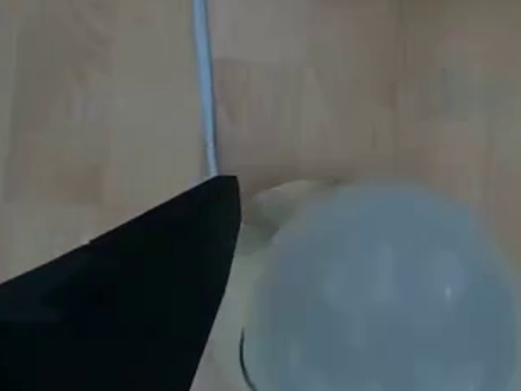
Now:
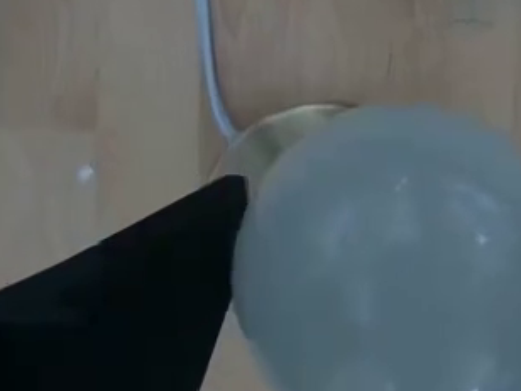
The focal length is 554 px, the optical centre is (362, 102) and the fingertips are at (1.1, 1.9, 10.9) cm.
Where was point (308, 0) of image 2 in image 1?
[303, 89]
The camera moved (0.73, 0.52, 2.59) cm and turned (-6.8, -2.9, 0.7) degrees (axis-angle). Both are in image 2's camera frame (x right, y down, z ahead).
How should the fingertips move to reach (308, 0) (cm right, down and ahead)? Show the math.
In image 1: (303, 89)
Lens distortion: small
With the camera's turn undone = (303, 89) rotated by (6.8, 2.9, -0.7) degrees = (330, 23)
Disparity in y = 23 - 0 = 23 px
Pixels from centre = 23 - 102 = -79 px
Depth = (focal length * move down - pixels from centre * move ahead) / disparity = (554 * 0.52 - (-79) * 2.59) / 23 = (288.08 - (-204.61)) / 23 = 492.69 / 23 = 21.4 cm
Right of the camera = (x - centre x) * depth / focal length = (308 - 362) * 21.4 / 554 = -2.1 cm
Down from the camera = (y - centre y) * depth / focal length = (0 - 102) * 21.4 / 554 = -3.9 cm
From the fingertips = (right, down, depth) - fingertips = (-2.1, -3.9, 21.4) - (1.1, 1.9, 10.9) = (-3.2, -5.8, 10.5) cm
If I closed now, would that point be between the fingertips? no
